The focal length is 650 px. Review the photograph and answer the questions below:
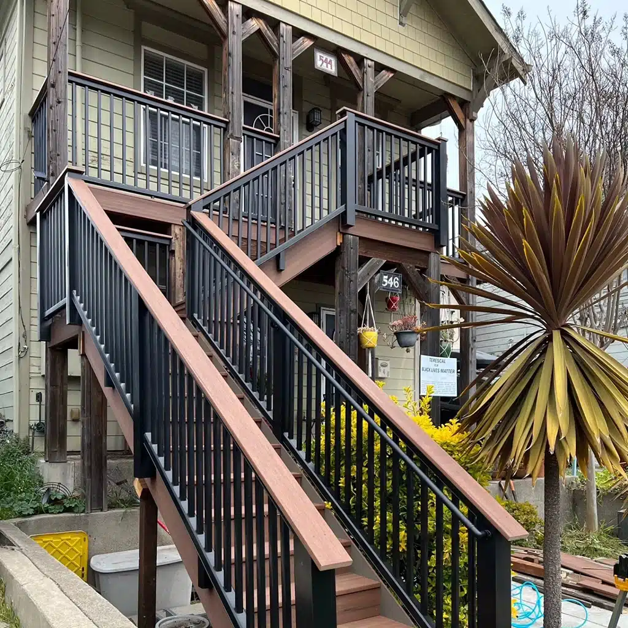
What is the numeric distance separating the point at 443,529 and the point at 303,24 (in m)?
6.35

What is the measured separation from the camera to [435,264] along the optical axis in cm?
727

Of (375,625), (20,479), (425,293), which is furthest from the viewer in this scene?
(425,293)

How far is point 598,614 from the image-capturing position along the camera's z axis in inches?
195

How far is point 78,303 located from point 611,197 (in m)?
3.55

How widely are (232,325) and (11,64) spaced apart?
473cm

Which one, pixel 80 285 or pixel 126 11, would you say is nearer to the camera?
pixel 80 285

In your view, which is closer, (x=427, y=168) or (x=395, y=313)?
(x=427, y=168)

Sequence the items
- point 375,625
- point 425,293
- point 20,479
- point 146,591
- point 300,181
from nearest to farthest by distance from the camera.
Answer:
point 375,625, point 146,591, point 20,479, point 425,293, point 300,181

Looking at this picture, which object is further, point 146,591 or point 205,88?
point 205,88

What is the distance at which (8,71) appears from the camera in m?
7.32

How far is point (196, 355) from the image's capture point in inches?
122

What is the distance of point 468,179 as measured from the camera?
876 cm

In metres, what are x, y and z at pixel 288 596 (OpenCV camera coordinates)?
(-0.09, 1.01, 2.34)

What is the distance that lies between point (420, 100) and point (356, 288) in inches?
194

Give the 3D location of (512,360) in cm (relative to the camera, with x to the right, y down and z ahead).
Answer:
(123, 29, 406)

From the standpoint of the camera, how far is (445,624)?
3.46 meters

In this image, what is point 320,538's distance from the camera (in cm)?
216

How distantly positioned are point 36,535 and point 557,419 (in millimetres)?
4094

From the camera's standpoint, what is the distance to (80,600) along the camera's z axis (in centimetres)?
312

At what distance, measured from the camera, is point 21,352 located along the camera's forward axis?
636cm

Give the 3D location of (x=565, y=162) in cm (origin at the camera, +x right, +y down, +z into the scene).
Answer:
(153, -92, 397)

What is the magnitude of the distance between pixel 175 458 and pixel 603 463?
231cm
